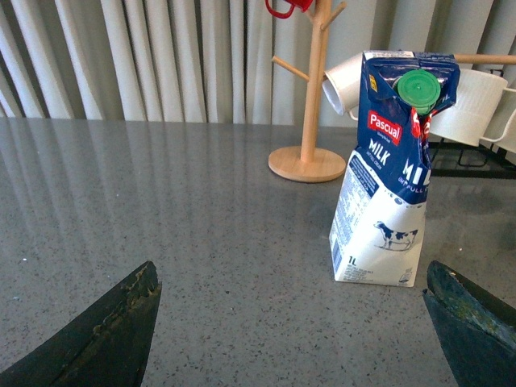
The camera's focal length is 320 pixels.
Which direction, right or left, must x grow across the image so that the wooden mug tree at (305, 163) gets a larger x than the green cap at (418, 88)? Format: JSON
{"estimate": "left"}
If a second camera were placed far out along the first camera's view direction, facing back at it, which object would it see as closer, the green cap at (418, 88) or the wooden mug tree? Format: JSON
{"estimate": "the wooden mug tree"}
Moving the wooden mug tree only sideways to close the gap with the green cap at (418, 88), does it go left or right? Format: JSON
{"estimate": "right"}
In a nearest-first ordering of the green cap at (418, 88) and the wooden mug tree by distance from the camera, would placing the wooden mug tree first be correct or wrong? Format: JSON
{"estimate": "wrong"}
Looking from the bottom of the picture upward, is the green cap at (418, 88) seen earlier than the wooden mug tree? Format: JSON
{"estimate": "no"}
